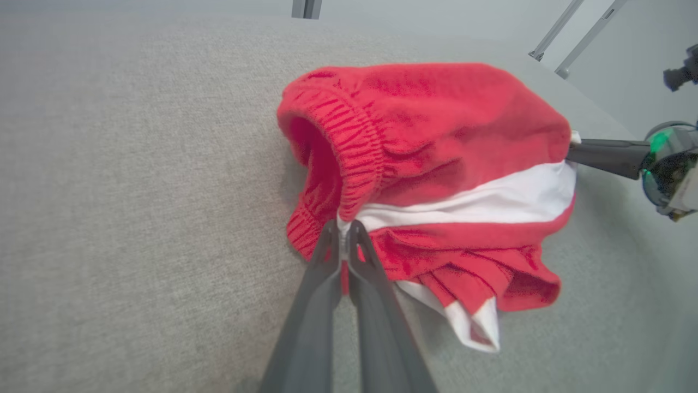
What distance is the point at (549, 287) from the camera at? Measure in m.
0.140 meters.
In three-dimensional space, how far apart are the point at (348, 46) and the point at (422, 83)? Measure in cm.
19.3 centimeters.
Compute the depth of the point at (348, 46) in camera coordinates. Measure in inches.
11.2 inches.
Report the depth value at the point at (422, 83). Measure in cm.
13.1 centimeters.
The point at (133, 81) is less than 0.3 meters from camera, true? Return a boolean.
True
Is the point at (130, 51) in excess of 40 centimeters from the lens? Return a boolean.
False
